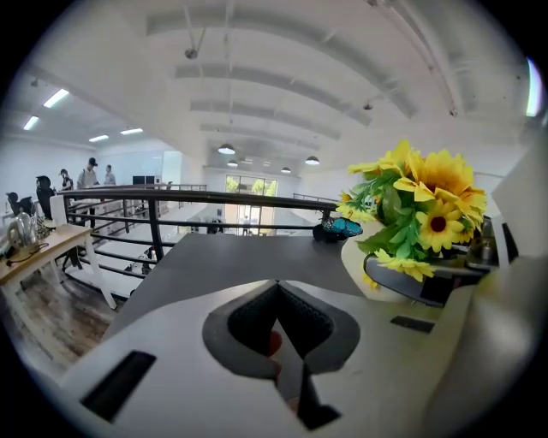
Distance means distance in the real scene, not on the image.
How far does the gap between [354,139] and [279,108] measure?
2.84 metres

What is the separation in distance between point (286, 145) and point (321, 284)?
6.13m

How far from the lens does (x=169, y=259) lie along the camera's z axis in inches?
17.74

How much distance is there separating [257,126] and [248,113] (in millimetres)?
752

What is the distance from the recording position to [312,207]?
1.05m

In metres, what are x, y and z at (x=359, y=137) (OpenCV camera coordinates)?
(2.913, -2.807, 3.656)

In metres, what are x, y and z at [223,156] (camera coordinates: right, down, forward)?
(-2.534, -2.933, 5.620)

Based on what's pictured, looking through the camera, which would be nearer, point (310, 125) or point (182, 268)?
point (182, 268)

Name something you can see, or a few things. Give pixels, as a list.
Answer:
- small cream pot [359, 268]

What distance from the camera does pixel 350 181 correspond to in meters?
4.23

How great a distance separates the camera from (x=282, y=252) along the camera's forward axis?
0.68m

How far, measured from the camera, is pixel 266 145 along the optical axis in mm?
5441

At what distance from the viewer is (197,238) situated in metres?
0.70

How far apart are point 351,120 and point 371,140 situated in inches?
35.99

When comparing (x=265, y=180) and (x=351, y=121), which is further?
(x=265, y=180)

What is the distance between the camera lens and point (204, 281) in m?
0.39

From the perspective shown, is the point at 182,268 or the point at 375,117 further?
the point at 375,117

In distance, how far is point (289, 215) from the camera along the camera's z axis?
23.246ft
